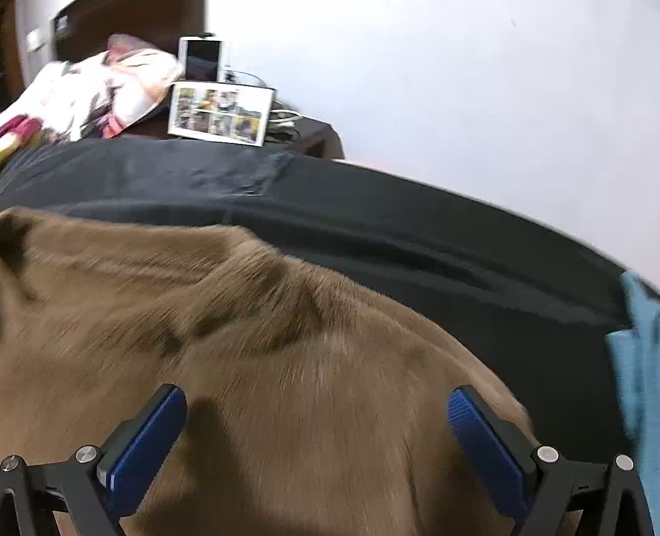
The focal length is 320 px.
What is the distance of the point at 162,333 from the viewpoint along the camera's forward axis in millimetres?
116

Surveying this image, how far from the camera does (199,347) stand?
0.117 metres

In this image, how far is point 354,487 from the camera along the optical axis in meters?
0.091

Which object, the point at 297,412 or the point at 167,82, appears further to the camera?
the point at 167,82

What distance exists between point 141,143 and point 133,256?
20.7cm

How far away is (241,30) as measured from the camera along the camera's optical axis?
0.730m

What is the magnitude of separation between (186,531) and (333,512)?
2.07 inches

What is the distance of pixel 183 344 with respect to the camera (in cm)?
11.7

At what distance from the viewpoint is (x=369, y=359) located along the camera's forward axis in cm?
12.4

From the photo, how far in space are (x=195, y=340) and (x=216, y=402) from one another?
0.089ft

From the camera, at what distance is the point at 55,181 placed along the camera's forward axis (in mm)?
225

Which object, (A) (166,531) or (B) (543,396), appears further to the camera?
(B) (543,396)

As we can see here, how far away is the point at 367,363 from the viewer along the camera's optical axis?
0.123 meters

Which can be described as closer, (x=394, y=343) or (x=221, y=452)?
(x=221, y=452)

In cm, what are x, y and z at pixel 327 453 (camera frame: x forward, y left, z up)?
(9.9, 0.0, -6.5)

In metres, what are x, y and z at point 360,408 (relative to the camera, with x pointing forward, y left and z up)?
(0.111, -0.012, -0.053)

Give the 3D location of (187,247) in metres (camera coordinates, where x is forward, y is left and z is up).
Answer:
(0.144, 0.069, 0.011)

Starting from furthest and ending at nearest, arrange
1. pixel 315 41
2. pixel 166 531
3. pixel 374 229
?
pixel 315 41
pixel 374 229
pixel 166 531

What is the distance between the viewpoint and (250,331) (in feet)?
0.407

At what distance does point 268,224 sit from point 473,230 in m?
0.148

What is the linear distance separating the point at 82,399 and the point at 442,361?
15.3 centimetres

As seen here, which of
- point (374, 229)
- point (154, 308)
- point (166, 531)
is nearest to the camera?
point (166, 531)

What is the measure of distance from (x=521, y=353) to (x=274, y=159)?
9.31 inches
